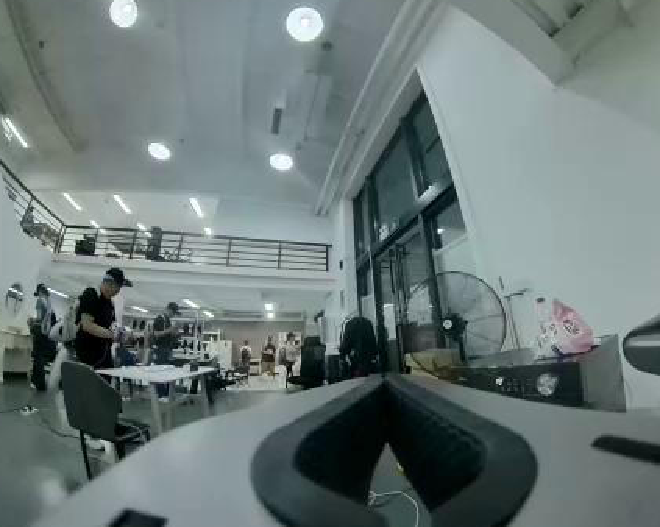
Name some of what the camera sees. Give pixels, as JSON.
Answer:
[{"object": "fan", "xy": [470, 315]}]

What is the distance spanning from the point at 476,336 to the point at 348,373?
2.485 meters

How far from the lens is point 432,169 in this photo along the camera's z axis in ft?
9.245

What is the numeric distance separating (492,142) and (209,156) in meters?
5.589

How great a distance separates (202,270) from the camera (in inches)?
197.51

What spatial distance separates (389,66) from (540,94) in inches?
107.17

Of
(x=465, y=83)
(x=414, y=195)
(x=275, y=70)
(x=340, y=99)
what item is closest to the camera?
(x=465, y=83)

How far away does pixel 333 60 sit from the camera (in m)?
3.163

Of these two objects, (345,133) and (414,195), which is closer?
(414,195)

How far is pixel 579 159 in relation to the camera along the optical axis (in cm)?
77.6

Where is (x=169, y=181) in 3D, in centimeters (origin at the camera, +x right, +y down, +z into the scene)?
(-404.7, -195.6, 532.3)

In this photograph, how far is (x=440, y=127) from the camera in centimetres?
207.8

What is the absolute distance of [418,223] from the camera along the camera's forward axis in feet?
9.516

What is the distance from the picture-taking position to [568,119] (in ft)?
2.618

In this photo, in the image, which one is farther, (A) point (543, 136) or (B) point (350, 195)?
(B) point (350, 195)

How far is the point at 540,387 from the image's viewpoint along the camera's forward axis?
18.43 inches

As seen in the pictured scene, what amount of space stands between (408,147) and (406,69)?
1.247 m

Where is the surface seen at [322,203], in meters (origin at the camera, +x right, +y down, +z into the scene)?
(-0.226, -1.549, 6.024)
